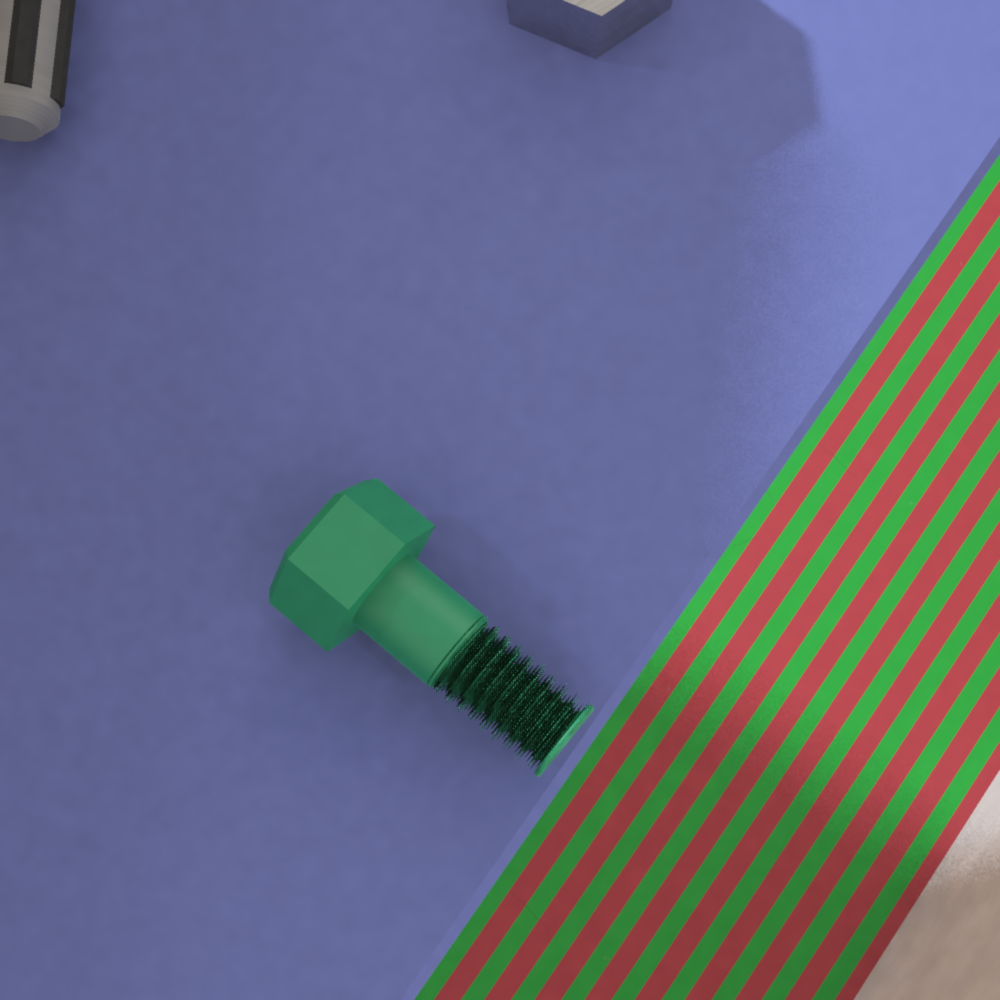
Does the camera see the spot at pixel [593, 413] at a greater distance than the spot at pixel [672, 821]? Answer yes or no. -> no
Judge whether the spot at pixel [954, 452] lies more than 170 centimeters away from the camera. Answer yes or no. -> no
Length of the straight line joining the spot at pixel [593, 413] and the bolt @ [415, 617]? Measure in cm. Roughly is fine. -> 6
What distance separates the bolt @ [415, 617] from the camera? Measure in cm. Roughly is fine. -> 27
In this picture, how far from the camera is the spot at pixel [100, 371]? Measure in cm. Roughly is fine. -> 30
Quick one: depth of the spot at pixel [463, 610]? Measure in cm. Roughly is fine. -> 27
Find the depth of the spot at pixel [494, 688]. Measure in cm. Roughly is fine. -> 27
